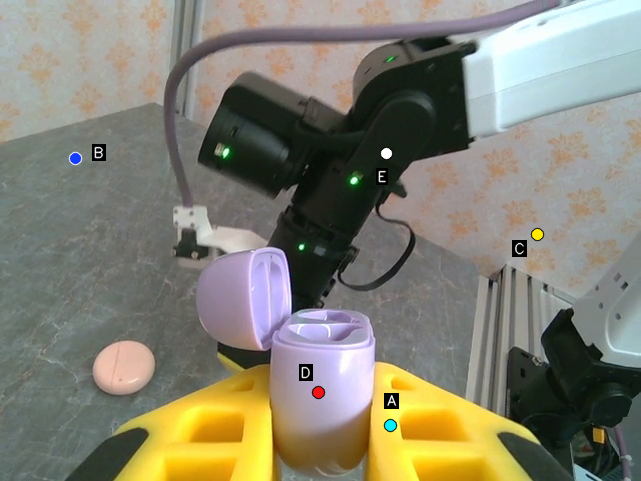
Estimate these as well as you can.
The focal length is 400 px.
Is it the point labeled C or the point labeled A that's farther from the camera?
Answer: The point labeled C.
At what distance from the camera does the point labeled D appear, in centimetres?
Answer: Roughly 7 cm.
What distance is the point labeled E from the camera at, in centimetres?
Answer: Roughly 23 cm.
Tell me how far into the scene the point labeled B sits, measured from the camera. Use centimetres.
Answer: Roughly 57 cm.
